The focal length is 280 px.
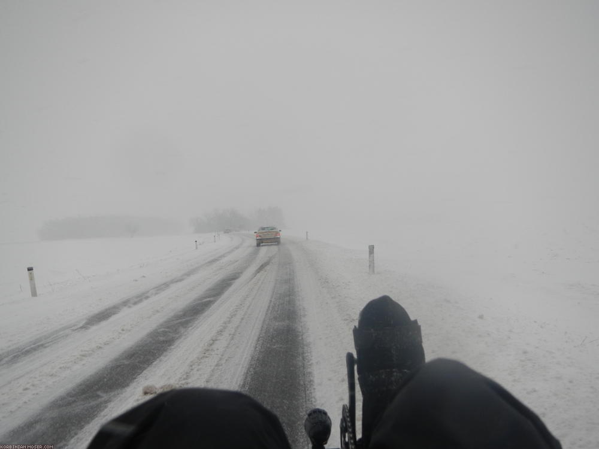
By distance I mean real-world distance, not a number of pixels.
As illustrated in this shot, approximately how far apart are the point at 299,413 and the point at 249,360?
48.7 inches

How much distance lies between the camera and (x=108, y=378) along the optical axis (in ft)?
11.1

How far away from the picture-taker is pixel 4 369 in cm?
384

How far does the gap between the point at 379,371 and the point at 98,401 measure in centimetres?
296

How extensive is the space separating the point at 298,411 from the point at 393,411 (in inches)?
77.8

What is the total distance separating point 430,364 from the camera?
1.12 m

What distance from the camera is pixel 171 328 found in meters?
4.90

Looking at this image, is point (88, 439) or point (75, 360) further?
point (75, 360)

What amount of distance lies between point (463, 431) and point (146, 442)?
957 millimetres

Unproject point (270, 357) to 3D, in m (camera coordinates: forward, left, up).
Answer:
(3.71, 0.39, -1.76)

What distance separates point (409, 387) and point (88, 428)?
118 inches

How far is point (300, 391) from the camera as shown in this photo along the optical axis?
293 cm

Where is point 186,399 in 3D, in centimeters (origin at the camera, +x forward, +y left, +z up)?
(101, 41, -63)

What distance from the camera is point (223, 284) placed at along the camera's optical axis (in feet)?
26.9

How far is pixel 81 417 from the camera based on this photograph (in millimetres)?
2695

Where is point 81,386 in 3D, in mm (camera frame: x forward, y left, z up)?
(3264, 2548, -1891)

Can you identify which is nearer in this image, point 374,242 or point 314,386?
point 314,386

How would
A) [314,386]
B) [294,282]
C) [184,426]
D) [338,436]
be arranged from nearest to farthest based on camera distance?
[184,426]
[338,436]
[314,386]
[294,282]

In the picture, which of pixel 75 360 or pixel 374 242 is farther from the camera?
pixel 374 242

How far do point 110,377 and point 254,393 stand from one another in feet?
6.23

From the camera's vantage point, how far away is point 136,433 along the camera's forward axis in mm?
867

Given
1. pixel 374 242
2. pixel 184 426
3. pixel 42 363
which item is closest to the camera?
pixel 184 426

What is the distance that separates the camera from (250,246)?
68.6 ft
